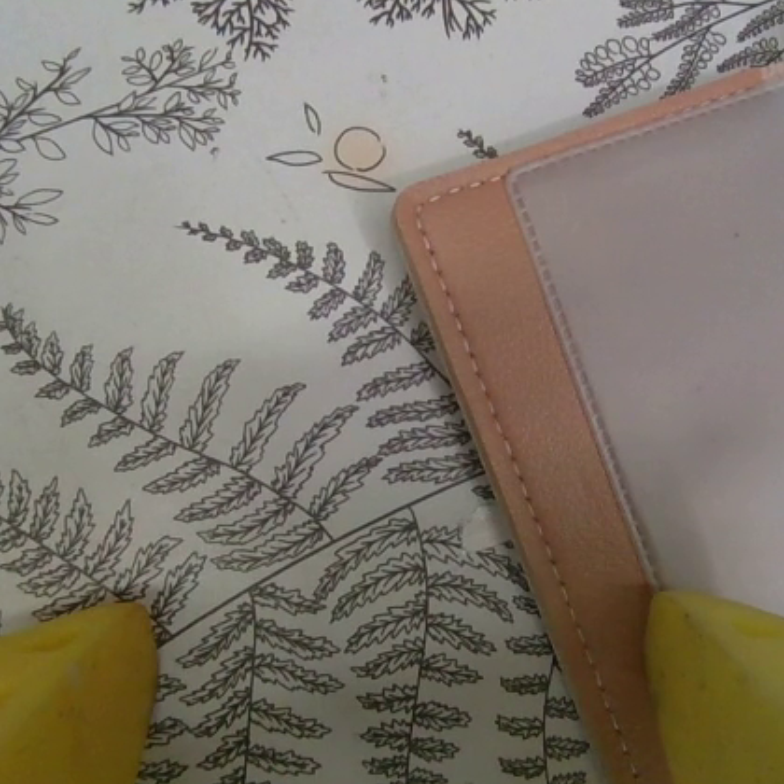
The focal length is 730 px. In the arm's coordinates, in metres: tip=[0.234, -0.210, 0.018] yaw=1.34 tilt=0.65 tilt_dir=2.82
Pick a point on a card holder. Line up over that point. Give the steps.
Card holder: pixel (689, 303)
Spot straight below the gripper: (398, 629)
Error right in the picture: about 0.043 m
Error up in the picture: about 0.045 m
Picture right, in the arm's axes = (cos(yaw), sin(yaw)) = (cos(1.34), sin(1.34)) = (0.229, 0.973)
Picture up, in the arm's axes = (-sin(yaw), cos(yaw)) = (-0.973, 0.229)
Move = error right * picture right + error up * picture up = 0.043 * (0.229, 0.973) + 0.045 * (-0.973, 0.229) = (-0.034, 0.052) m
Goal = tip + move = (0.234, -0.210) + (-0.034, 0.052) = (0.200, -0.158) m
Length of the move = sqrt((-0.034)^2 + 0.052^2) = 0.062 m
Lined up before moving (within 0.02 m)? 0.062 >= 0.02, so no
